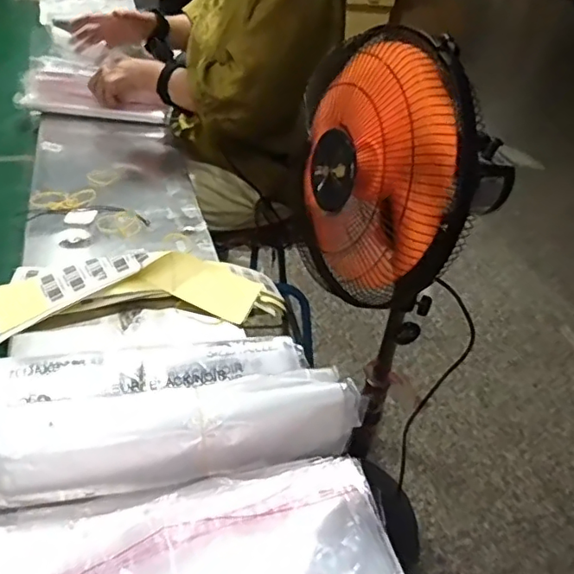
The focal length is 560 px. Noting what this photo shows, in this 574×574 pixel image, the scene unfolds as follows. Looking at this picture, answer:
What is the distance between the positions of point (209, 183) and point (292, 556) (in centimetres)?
87.2

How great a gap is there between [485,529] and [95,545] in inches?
43.31

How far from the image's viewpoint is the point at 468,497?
1321 mm

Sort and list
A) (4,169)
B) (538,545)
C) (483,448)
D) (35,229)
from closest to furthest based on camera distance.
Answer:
(35,229) → (4,169) → (538,545) → (483,448)

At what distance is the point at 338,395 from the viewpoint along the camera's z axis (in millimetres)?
453

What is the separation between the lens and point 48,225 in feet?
2.436

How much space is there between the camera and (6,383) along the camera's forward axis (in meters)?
0.458

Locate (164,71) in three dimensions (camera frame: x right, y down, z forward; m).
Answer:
(-0.223, -0.392, 1.008)

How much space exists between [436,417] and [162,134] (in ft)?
3.316

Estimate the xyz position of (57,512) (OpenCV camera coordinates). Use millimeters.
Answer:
(-170, 166, 405)

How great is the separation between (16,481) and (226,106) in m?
0.708

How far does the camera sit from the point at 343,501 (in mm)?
359

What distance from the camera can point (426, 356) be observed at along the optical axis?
1.707m

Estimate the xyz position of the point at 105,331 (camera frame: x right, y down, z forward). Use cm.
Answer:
(-19.3, 4.7, 58.6)

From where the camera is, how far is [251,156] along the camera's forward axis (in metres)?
1.099

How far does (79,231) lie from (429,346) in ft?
4.109

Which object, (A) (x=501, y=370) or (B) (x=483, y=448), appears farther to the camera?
(A) (x=501, y=370)

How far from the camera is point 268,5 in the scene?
0.923m

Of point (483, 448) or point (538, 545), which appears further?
point (483, 448)

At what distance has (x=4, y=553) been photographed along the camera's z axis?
37.0 centimetres

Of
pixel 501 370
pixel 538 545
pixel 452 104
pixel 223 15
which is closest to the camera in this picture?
pixel 452 104

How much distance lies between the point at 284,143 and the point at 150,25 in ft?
1.207

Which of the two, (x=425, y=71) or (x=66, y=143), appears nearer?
(x=425, y=71)
